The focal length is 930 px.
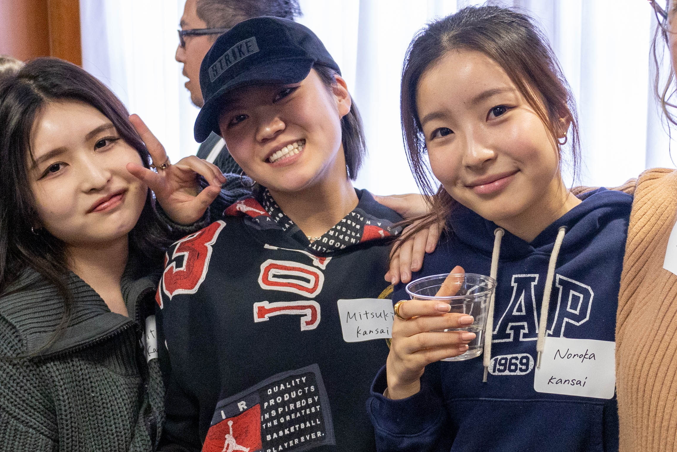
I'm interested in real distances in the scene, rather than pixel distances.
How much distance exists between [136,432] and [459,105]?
860mm

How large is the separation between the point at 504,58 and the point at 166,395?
87 cm

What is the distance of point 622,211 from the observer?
5.16ft

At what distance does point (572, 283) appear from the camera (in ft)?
4.91

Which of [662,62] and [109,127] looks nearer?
[662,62]

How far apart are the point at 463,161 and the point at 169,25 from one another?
15.9ft

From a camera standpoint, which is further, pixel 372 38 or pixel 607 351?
pixel 372 38

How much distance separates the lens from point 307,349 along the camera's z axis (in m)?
1.67

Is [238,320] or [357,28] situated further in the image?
[357,28]

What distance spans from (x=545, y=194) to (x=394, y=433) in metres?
0.46

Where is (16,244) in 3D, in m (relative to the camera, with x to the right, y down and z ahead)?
(-0.64, 0.04, 1.86)

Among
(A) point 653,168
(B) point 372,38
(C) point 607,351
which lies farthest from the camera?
(B) point 372,38

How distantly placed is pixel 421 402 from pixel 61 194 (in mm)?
823

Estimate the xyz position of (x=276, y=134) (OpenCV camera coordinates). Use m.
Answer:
(-0.12, -0.17, 1.77)

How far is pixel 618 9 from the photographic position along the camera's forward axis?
3968 millimetres

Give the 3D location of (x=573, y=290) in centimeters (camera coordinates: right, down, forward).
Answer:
(38, 10, 149)

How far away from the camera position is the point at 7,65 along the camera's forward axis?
12.7 feet

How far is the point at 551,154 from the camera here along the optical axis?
60.3 inches

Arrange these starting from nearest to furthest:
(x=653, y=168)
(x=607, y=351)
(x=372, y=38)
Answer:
(x=607, y=351) < (x=653, y=168) < (x=372, y=38)

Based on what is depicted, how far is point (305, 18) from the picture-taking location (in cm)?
516

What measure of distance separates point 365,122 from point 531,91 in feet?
10.9

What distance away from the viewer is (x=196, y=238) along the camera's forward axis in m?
1.85

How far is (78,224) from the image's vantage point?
1835mm
